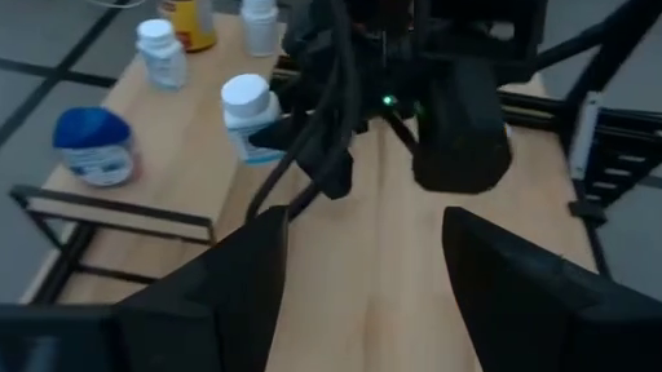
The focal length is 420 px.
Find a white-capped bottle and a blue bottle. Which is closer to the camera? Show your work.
White-capped bottle: pixel (159, 48), depth ≈ 51.0 cm
Blue bottle: pixel (93, 144), depth ≈ 40.1 cm
Compare the depths: 40.1 < 51.0
Closer to the camera: blue bottle
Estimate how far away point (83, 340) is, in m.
0.03
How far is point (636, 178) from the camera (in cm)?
85.1
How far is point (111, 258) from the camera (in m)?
0.56
